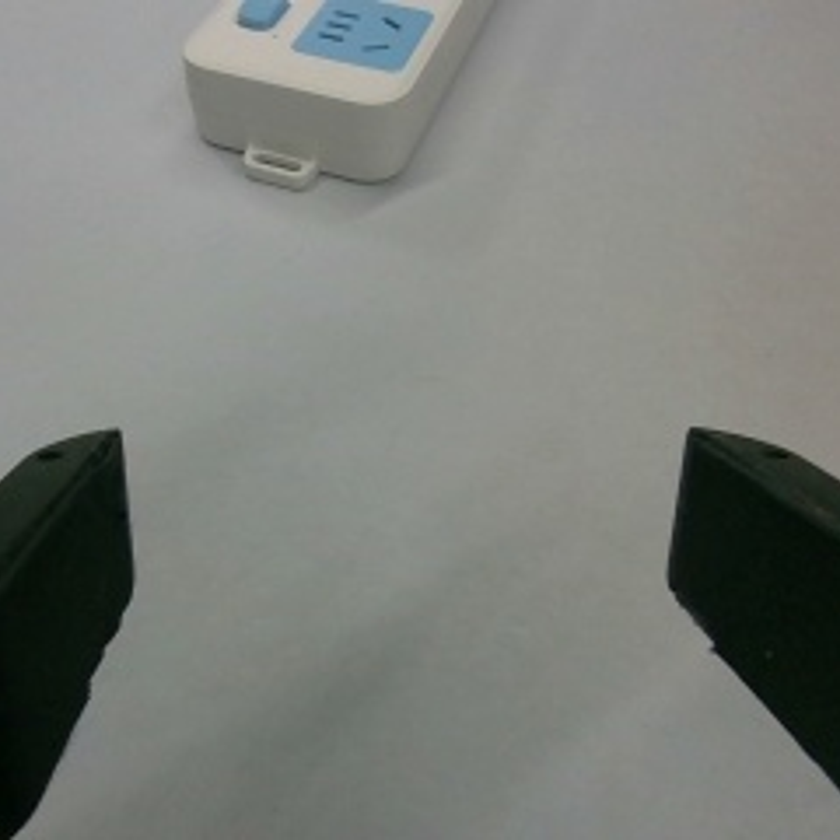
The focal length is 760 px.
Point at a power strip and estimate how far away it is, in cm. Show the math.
Pixel: (320, 75)
Edges: (190, 94), (442, 94)
Size in pixels = 442 - 190 = 252 px
Physical size ~ 7.7 cm
Distance from the camera = focal length * physical size / size in pixels = 760 * 7.7 / 252 = 23.2 cm
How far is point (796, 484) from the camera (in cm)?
8.1
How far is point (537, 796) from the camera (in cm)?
14.1
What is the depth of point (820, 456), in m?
0.182
